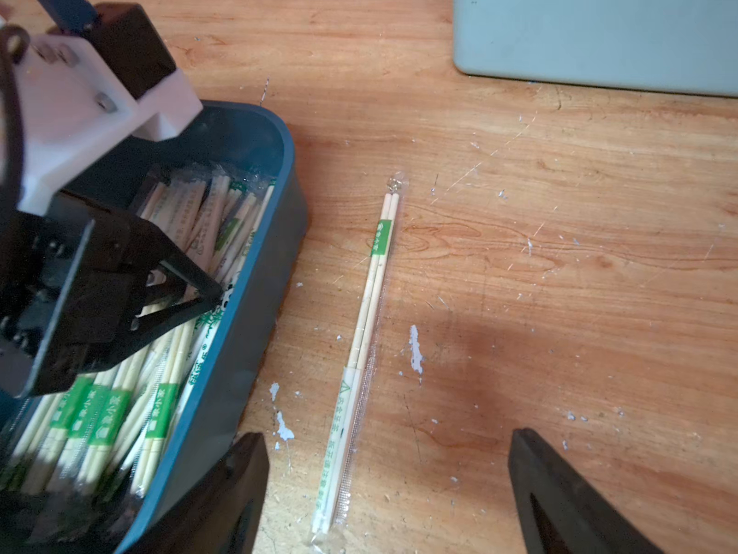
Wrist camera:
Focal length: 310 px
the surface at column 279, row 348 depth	8.1 in
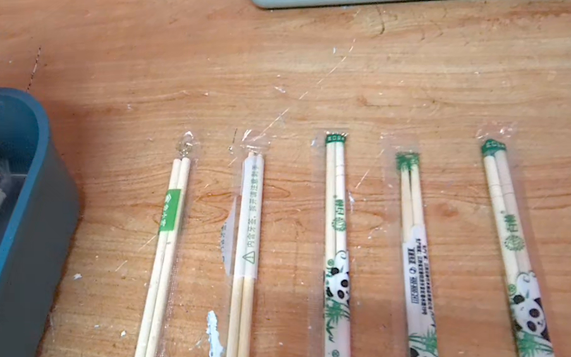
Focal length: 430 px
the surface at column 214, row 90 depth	12.0 in
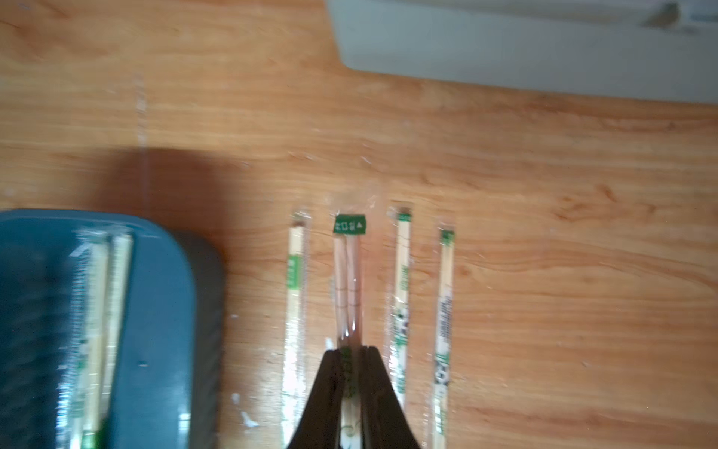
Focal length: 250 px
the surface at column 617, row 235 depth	8.5 in
